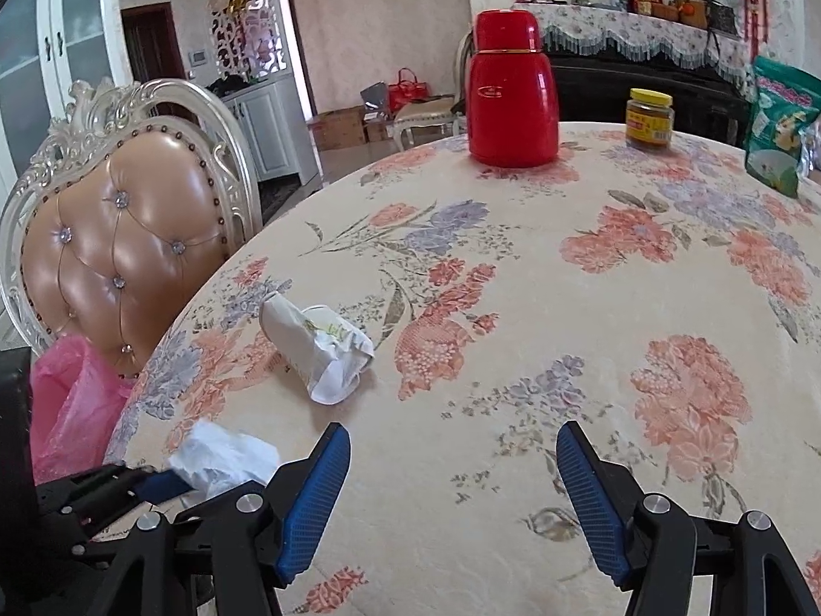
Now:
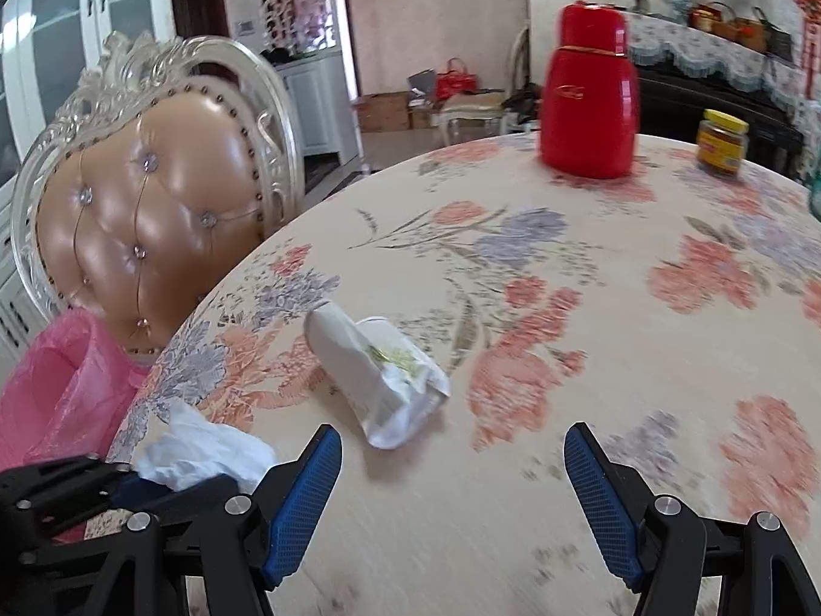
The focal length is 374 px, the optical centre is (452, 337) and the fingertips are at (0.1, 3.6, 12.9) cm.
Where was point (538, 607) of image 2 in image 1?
[459, 525]
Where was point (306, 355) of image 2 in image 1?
[265, 344]
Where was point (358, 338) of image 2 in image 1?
[299, 317]
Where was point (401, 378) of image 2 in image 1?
[330, 341]
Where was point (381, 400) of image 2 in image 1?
[316, 360]
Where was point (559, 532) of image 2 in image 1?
[474, 460]
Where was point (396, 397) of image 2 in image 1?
[326, 355]
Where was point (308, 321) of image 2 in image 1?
[261, 313]
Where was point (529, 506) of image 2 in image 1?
[447, 440]
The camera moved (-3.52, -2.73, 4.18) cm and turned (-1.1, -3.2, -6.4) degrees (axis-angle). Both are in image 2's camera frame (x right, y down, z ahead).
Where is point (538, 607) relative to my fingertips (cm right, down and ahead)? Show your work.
Same point in image 1: (459, 525)
Lens distortion: too large to triangulate
Depth by eye ≈ 12.8 cm
Right of the camera ≈ 3.7 cm
Down from the camera ≈ 11.8 cm
Offset = (right, down, depth) - fingertips = (3.7, 11.8, 12.8) - (0.1, 3.6, 12.9) = (3.6, 8.2, -0.1) cm
Between the fingers? no
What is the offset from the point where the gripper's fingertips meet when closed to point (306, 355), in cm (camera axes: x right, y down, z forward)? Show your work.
Same point in image 1: (265, 344)
Lens distortion: too large to triangulate
Depth by eye ≈ 24.2 cm
Right of the camera ≈ -10.0 cm
Down from the camera ≈ 1.2 cm
Offset = (right, down, depth) - fingertips = (-10.0, 1.2, 24.2) - (0.1, 3.6, 12.9) = (-10.1, -2.4, 11.3) cm
Between the fingers? no
